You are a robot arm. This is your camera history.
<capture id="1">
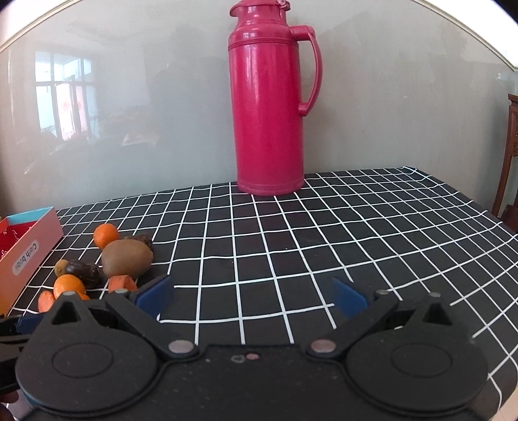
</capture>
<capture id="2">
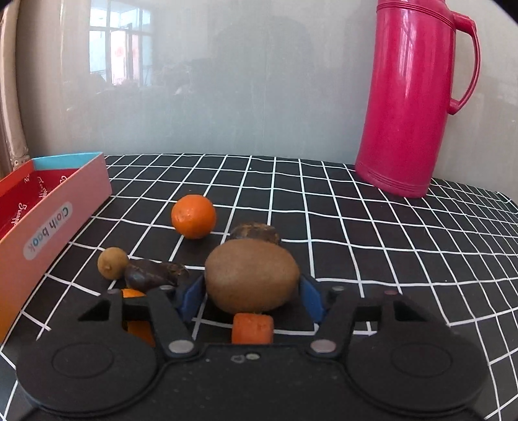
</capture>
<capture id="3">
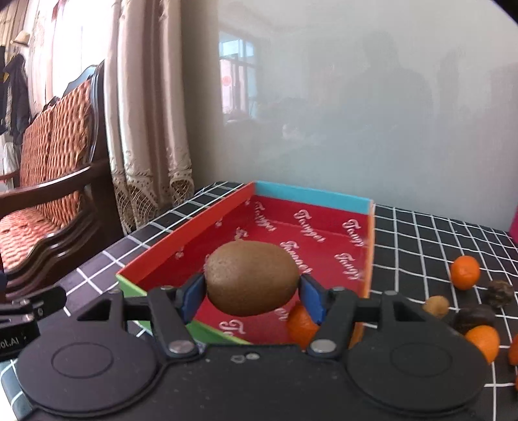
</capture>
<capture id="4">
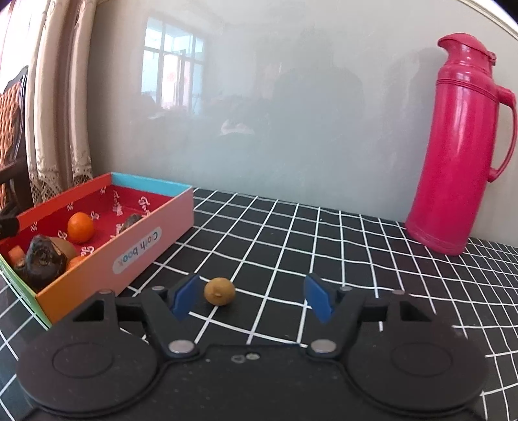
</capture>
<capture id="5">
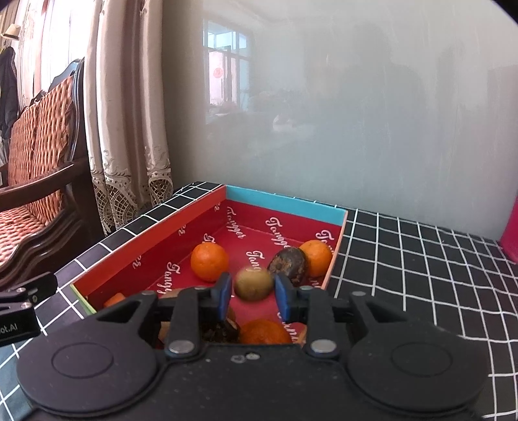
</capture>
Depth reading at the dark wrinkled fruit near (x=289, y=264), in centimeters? about 22.0 centimeters
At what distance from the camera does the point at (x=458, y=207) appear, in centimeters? about 33.9 centimeters
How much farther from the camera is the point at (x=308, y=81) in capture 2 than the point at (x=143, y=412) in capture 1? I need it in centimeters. 31.0 centimeters
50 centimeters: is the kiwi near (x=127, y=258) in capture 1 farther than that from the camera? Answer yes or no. no
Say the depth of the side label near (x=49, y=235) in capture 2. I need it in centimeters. about 16.4 centimeters
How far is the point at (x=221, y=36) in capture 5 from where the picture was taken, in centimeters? about 40.5 centimeters
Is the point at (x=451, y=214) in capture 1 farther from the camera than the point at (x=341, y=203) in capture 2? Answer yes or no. yes
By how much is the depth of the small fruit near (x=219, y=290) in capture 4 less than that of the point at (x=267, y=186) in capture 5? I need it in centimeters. 31.5 centimeters
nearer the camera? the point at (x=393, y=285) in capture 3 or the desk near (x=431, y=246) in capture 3 the point at (x=393, y=285) in capture 3
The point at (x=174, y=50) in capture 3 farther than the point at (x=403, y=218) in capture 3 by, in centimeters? about 7.0 centimeters
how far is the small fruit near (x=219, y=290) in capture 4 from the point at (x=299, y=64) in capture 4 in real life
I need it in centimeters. about 40.5 centimeters
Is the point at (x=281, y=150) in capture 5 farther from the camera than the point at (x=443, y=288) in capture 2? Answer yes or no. yes
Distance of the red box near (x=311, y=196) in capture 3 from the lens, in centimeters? about 31.7 centimeters
